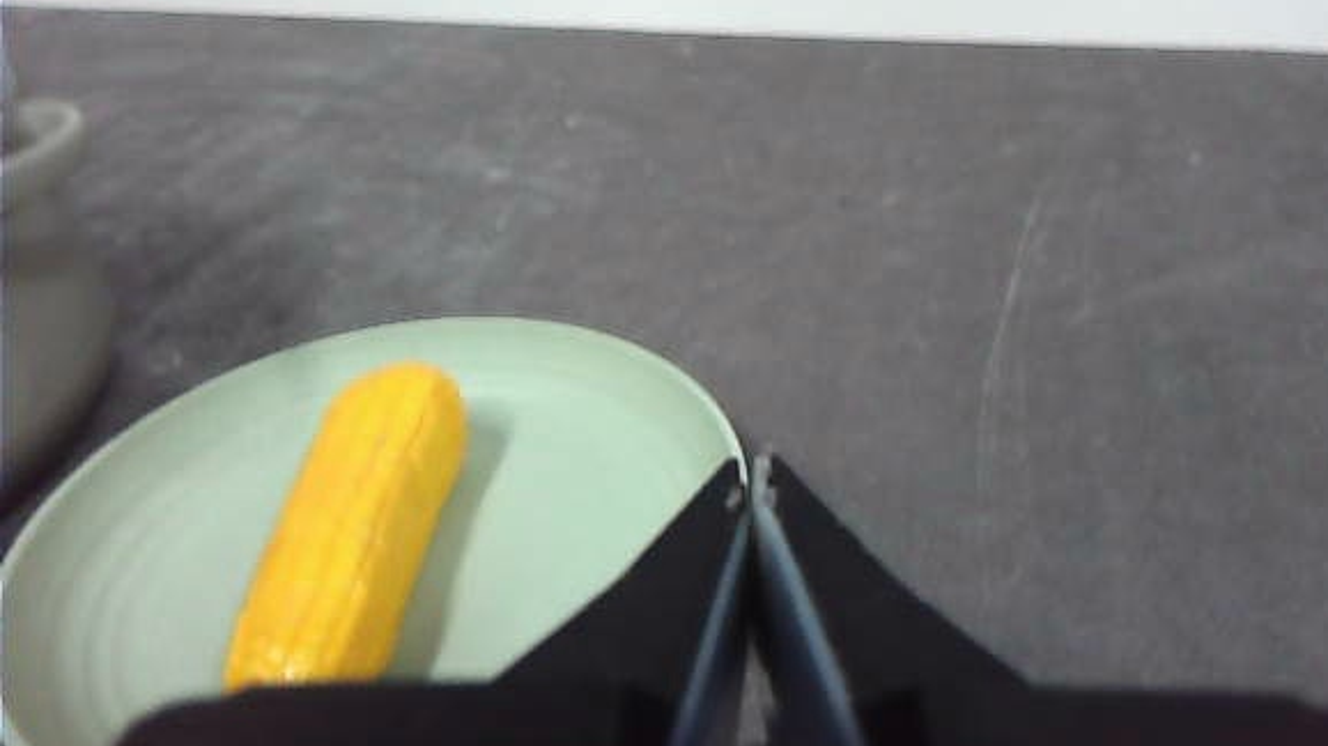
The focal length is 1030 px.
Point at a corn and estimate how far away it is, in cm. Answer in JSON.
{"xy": [352, 526], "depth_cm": 27.1}
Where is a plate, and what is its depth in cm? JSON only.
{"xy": [596, 425], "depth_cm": 35.7}
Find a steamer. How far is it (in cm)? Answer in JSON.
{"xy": [44, 276], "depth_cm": 31.3}
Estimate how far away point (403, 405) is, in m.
0.316
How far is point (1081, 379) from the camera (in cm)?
39.3
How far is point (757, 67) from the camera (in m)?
0.718
